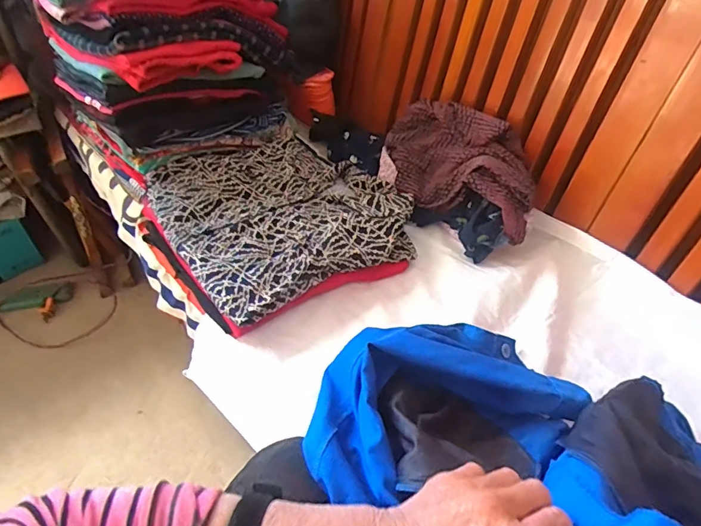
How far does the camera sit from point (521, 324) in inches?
24.65

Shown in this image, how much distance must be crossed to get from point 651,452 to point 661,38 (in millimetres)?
465

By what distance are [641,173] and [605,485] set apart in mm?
426

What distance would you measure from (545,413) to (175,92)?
2.105ft

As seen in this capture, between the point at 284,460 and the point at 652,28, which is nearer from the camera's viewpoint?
the point at 284,460

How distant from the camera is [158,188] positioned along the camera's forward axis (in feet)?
2.31

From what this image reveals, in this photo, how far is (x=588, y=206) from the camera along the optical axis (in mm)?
692

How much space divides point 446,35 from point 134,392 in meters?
0.90

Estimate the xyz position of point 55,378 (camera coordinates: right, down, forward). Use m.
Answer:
(-0.645, 0.253, 0.982)

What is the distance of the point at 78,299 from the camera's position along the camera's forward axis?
3.485 feet

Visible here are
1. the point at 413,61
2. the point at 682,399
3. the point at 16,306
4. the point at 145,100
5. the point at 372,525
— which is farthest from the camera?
the point at 16,306

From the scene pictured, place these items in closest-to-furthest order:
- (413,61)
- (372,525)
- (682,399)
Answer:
(372,525) → (682,399) → (413,61)

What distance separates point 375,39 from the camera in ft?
2.94

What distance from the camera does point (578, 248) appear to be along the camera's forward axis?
27.81 inches

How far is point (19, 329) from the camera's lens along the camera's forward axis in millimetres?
1040

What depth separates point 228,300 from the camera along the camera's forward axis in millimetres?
556

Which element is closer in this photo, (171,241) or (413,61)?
(171,241)

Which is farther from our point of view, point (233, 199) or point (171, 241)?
point (233, 199)

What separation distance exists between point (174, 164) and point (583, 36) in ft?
2.00

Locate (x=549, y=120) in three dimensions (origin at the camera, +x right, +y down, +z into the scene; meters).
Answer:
(0.286, -0.206, 0.705)

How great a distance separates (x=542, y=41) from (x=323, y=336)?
1.678 ft

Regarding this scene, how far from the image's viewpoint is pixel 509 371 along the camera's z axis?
1.590 feet

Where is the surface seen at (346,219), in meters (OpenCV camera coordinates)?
(-0.007, -0.062, 0.664)
